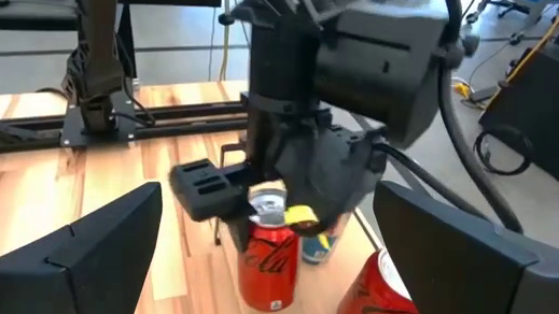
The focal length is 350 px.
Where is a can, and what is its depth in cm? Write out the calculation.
Position in the image: (269, 259)
Endpoints: (246, 250), (298, 250)
Size in pixels = 298 - 246 = 52 px
Actual size ≈ 5.0 cm
Depth = focal length · actual size / size in pixels = 350 · 5.0 / 52 = 33.7 cm
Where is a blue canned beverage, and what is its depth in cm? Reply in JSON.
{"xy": [315, 252], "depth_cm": 41.8}
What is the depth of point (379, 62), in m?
0.188
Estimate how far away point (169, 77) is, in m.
2.427
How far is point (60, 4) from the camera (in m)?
0.950
